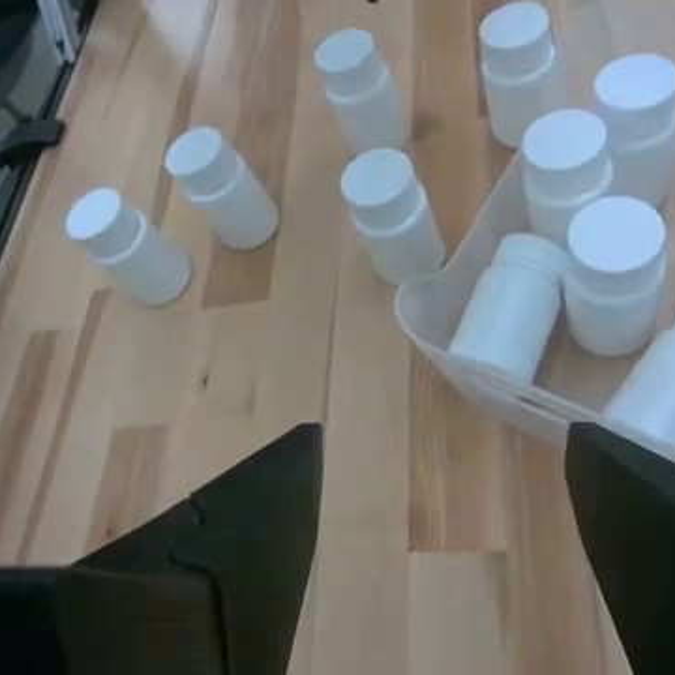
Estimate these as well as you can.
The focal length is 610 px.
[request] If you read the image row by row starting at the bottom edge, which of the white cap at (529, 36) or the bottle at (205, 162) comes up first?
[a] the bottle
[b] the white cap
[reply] a
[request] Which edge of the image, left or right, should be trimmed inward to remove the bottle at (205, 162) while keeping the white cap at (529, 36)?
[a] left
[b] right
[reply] a
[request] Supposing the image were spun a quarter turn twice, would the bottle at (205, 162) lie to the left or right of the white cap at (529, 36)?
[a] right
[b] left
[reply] a
